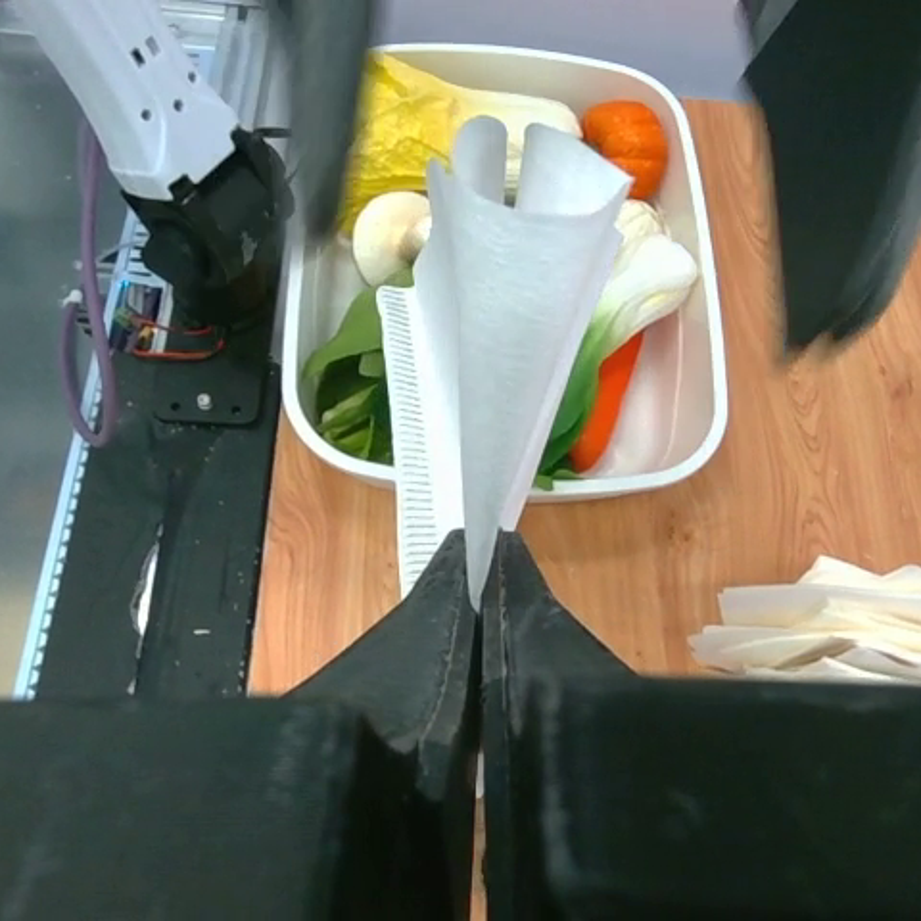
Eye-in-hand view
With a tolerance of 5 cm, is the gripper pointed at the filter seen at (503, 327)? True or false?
True
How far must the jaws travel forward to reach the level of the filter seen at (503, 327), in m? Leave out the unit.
0.029
